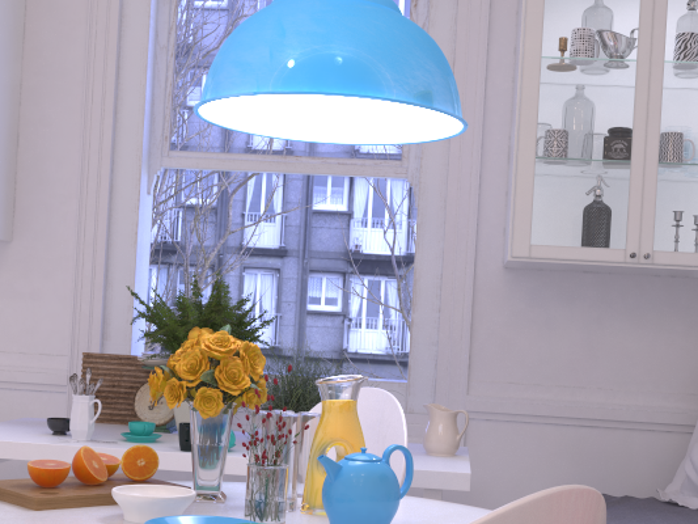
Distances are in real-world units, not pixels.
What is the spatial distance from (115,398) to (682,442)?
1963 mm

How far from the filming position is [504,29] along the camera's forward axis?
417cm

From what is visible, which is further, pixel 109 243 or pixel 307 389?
pixel 109 243

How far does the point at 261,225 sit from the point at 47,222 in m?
3.36

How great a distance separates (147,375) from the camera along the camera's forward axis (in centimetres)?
389

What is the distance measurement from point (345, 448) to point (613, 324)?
6.88 ft

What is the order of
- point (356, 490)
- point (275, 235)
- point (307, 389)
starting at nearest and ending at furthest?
point (356, 490), point (307, 389), point (275, 235)

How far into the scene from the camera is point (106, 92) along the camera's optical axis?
169 inches

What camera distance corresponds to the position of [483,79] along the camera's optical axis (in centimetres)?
415

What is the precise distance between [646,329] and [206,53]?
1911mm

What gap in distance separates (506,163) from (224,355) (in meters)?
2.16

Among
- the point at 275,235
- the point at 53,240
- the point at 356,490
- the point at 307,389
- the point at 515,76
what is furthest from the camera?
the point at 275,235

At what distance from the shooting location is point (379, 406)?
2.83 m

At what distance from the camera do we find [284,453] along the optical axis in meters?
2.19

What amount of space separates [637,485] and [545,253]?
95 cm

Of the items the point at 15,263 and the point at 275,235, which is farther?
the point at 275,235

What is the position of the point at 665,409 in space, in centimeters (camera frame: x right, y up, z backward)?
(110, -51, -402)

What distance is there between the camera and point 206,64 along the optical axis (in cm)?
441

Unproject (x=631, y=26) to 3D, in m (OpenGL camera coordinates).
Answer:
(0.90, 0.74, -3.74)

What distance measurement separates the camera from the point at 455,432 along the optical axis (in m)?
3.48

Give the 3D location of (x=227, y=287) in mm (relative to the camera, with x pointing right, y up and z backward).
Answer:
(-383, -81, -3653)

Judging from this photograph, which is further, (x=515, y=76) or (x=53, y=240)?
(x=53, y=240)

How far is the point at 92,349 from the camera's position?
424 centimetres
